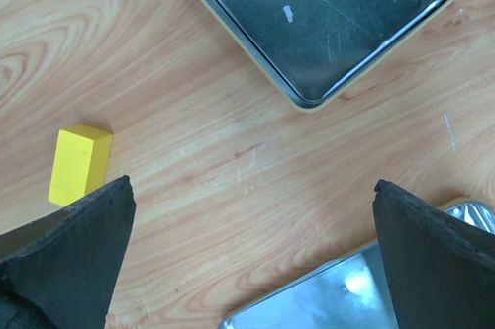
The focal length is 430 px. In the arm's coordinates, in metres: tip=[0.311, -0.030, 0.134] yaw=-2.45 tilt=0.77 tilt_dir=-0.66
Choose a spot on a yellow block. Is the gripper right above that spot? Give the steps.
Yellow block: at (81, 156)
Spot straight below the gripper: (292, 138)
Offset right in the picture ≈ -0.129 m
Offset up in the picture ≈ -0.014 m
Picture right, in the arm's axes = (cos(yaw), sin(yaw)) = (cos(-2.45), sin(-2.45)) = (-0.770, -0.638)
Picture up, in the arm's axes = (-sin(yaw), cos(yaw)) = (0.638, -0.770)
Move = offset right × picture right + offset up × picture up = -0.129 × (-0.770, -0.638) + (-0.014) × (0.638, -0.770) = (0.090, 0.093) m
Target = tip + move = (0.311, -0.030) + (0.090, 0.093) = (0.401, 0.063) m
Length of the move = √(0.090² + 0.093²) = 0.129 m
Lined up (within 0.02 m)? 0.129 ≥ 0.02, so no
